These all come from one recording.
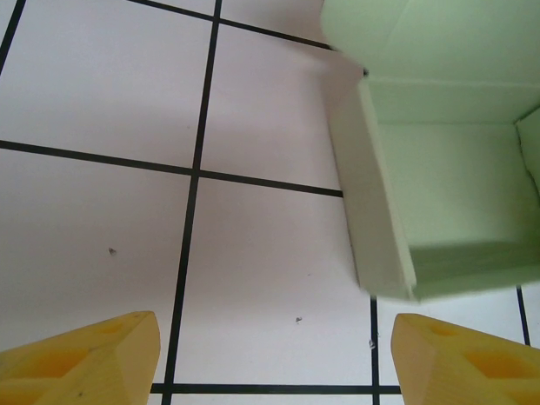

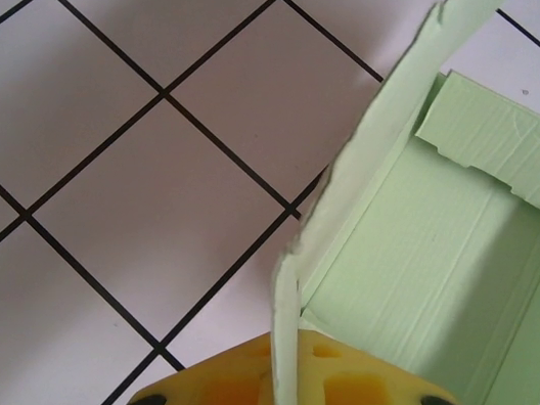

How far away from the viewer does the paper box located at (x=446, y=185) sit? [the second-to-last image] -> 216 mm
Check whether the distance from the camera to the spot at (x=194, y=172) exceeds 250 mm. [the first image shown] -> no
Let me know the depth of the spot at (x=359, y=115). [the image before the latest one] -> 172 mm
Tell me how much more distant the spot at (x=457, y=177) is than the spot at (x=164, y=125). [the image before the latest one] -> 39 mm
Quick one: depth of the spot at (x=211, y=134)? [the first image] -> 185 mm
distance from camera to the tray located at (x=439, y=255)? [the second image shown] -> 226 mm
